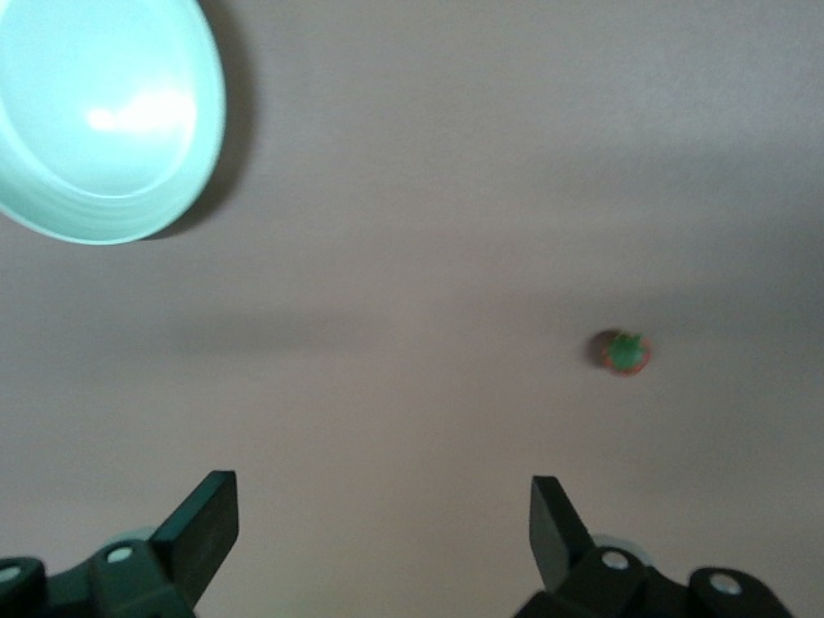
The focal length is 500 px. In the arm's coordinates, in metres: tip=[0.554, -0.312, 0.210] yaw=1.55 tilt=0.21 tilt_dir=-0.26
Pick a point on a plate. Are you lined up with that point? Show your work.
Plate: pixel (112, 93)
Going straight down, the gripper lands at: (416, 313)
Offset right in the picture ≈ -0.196 m
Offset up in the picture ≈ 0.155 m
Picture right, in the arm's axes = (cos(yaw), sin(yaw)) = (cos(1.55), sin(1.55)) = (0.021, 1.000)
Picture up, in the arm's axes = (-sin(yaw), cos(yaw)) = (-1.000, 0.021)
Move = offset right × picture right + offset up × picture up = -0.196 × (0.021, 1.000) + 0.155 × (-1.000, 0.021) = (-0.159, -0.193) m
Target = tip + move = (0.554, -0.312) + (-0.159, -0.193) = (0.395, -0.505) m
Length of the move = √((-0.159)² + (-0.193)²) = 0.250 m
Lined up (within 0.02 m)? 0.250 ≥ 0.02, so no
